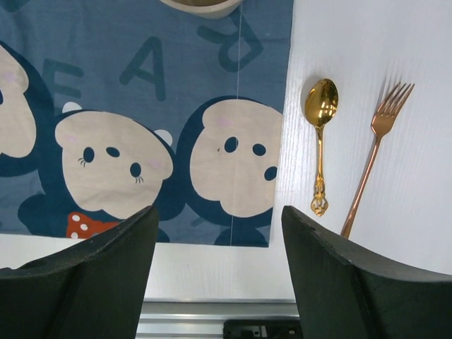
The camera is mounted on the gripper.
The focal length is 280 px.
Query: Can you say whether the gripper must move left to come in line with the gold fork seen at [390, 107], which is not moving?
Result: no
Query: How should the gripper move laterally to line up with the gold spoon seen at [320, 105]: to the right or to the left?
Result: right
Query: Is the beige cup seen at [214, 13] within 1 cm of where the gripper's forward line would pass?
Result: no
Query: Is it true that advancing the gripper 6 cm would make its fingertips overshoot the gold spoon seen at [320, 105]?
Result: no
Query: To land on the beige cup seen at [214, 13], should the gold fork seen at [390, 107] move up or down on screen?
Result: up
